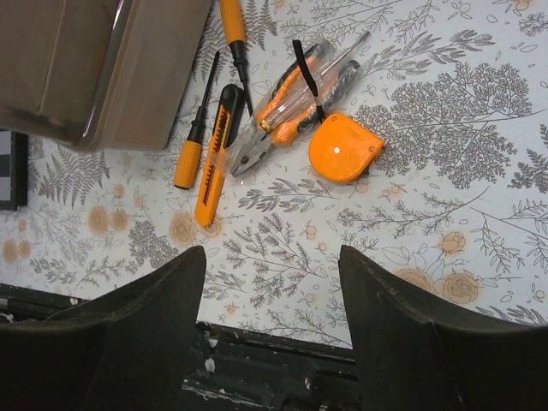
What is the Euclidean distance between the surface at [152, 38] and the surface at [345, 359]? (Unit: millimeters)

367 millimeters

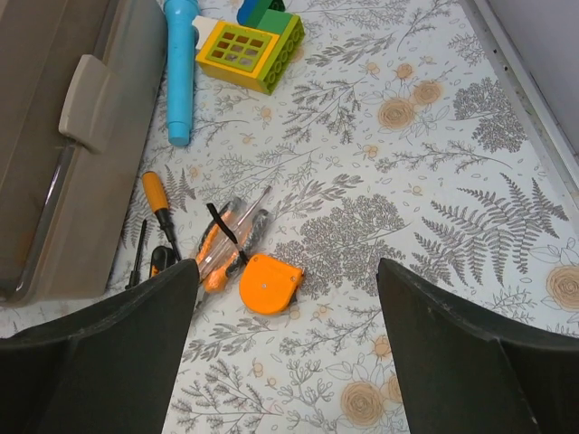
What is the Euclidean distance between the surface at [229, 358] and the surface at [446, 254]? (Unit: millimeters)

246 millimeters

